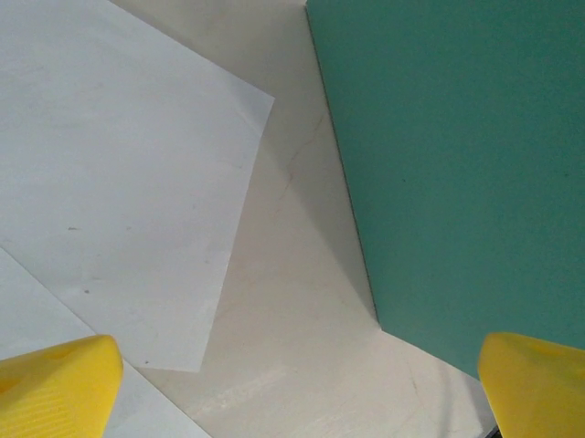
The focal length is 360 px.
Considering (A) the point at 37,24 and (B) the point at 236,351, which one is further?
(B) the point at 236,351

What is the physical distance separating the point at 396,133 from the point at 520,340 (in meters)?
0.182

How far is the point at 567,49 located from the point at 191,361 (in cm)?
25.8

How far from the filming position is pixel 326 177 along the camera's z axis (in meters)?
0.315

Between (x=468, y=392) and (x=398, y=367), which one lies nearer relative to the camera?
(x=398, y=367)

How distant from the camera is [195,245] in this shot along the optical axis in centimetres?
24.4

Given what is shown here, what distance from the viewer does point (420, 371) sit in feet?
1.246

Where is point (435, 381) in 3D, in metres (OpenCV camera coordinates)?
(0.158, 0.181, 0.395)

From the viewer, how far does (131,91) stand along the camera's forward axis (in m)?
0.224

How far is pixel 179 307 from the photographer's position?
9.29 inches

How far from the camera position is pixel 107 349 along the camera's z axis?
0.291 ft

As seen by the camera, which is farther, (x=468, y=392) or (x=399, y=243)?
(x=468, y=392)

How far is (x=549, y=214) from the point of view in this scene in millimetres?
162

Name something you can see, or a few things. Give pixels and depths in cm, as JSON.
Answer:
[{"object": "sheet", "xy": [119, 182], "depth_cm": 21.8}, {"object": "folder", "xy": [457, 164], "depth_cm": 20.1}]

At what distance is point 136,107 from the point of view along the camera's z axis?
226 mm

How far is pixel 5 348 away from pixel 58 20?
18.2 centimetres

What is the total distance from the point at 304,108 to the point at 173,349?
8.36 inches

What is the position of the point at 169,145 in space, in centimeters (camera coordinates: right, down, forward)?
(-8.2, -4.8, 23.7)
